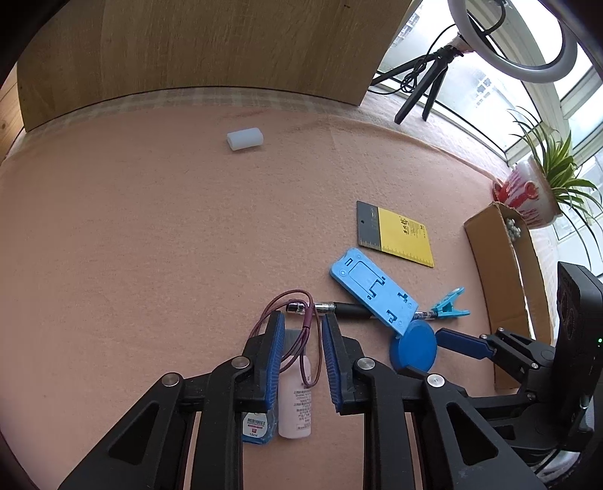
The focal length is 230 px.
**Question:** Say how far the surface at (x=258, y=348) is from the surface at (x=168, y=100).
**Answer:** Roughly 27.7 cm in a straight line.

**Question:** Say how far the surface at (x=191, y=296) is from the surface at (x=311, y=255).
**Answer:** Roughly 9.2 cm in a straight line.

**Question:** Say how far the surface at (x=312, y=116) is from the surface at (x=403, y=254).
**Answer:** Roughly 18.6 cm in a straight line.

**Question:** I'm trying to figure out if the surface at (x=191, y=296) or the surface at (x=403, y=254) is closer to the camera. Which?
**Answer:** Pretty sure it's the surface at (x=191, y=296).

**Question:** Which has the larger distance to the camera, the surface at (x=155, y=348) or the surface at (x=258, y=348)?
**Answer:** The surface at (x=155, y=348) is the more distant one.

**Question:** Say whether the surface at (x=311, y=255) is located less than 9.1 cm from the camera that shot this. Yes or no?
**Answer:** No

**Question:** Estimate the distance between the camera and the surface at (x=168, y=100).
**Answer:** Close to 19.0 cm.

